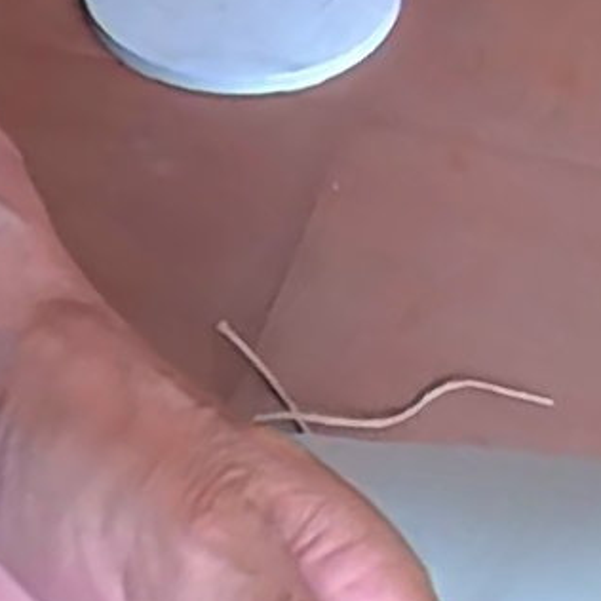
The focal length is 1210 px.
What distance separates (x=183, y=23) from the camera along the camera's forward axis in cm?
109.1

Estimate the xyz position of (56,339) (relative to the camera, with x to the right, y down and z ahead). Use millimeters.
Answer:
(-48, 8, 242)

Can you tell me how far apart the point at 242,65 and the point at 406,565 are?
854 mm

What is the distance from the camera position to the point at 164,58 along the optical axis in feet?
3.526

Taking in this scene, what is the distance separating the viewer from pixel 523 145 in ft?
3.428

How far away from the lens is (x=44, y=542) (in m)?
0.225

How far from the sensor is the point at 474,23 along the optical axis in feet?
3.784

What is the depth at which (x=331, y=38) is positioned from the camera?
1.081 m

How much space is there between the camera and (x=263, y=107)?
1.103m

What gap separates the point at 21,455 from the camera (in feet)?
0.749

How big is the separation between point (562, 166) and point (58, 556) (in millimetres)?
872

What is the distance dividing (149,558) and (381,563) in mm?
53

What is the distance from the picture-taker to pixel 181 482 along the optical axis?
0.739 feet

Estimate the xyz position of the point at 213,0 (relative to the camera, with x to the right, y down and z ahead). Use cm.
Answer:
(-8.0, -27.6, 111.4)

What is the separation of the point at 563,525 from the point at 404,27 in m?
0.885

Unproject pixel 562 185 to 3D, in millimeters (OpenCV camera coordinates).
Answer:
(223, -98, 1026)
